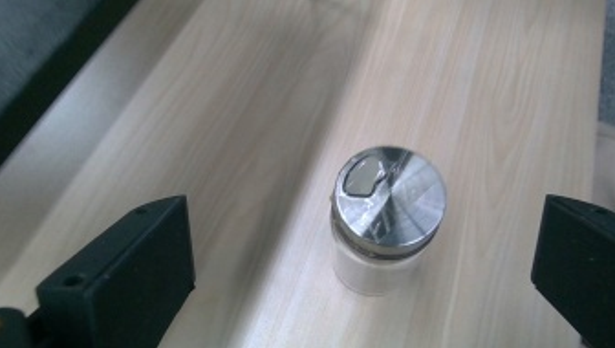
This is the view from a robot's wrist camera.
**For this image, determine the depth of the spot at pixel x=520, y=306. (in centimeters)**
roughly 27.3 cm

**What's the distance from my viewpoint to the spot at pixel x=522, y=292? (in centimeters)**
roughly 27.8 cm

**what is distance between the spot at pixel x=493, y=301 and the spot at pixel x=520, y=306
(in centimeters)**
roughly 1.9 cm

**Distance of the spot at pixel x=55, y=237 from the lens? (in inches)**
roughly 13.0 in

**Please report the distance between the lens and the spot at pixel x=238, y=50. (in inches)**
roughly 16.6 in

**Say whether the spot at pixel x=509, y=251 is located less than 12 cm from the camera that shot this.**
no

